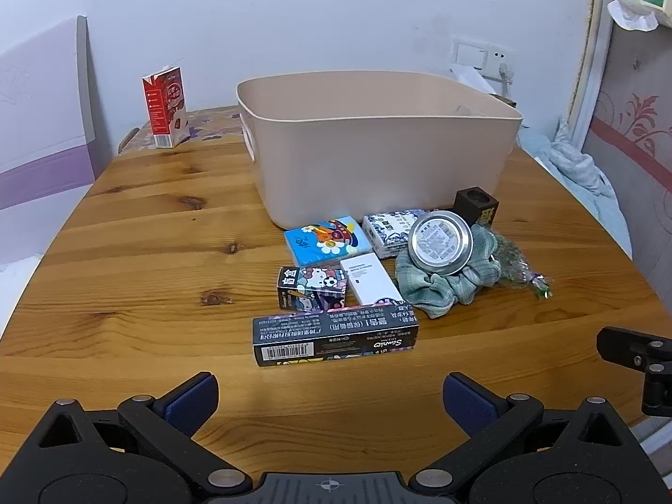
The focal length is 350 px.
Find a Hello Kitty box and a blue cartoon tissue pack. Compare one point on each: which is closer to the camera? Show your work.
Hello Kitty box: pixel (306, 290), depth ≈ 26.1 cm
Blue cartoon tissue pack: pixel (327, 243), depth ≈ 30.0 cm
Compare the depths: 26.1 < 30.0
Closer to the camera: Hello Kitty box
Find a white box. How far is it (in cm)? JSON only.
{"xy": [369, 281], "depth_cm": 27.9}
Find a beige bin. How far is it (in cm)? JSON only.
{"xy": [337, 145], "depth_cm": 26.7}
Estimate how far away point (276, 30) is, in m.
0.563
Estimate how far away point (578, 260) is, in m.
0.333
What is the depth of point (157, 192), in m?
0.409
